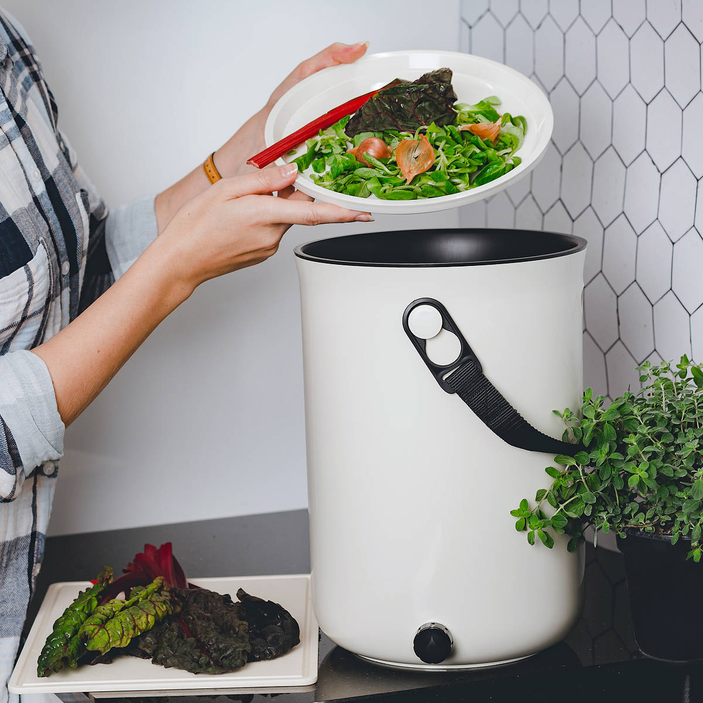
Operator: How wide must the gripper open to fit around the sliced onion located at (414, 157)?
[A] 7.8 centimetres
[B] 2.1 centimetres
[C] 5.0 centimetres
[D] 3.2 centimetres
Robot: [D]
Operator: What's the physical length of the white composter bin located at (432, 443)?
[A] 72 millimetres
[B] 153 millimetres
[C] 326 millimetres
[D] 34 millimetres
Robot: [C]
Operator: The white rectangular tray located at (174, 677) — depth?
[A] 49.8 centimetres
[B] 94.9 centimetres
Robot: [B]
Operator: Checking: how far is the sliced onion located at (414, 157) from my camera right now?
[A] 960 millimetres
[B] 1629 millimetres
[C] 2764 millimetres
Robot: [A]
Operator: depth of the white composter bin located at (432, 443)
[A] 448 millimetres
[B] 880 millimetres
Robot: [B]
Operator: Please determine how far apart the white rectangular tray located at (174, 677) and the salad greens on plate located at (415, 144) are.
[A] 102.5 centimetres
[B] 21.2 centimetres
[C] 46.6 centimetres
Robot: [C]
